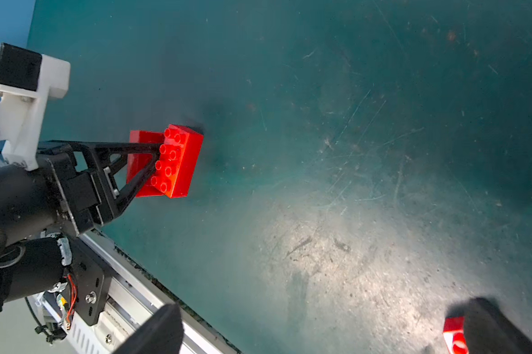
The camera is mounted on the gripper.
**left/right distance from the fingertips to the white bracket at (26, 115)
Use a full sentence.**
The horizontal offset in the image from the tool tip to the white bracket at (26, 115) is 8.8 inches left.

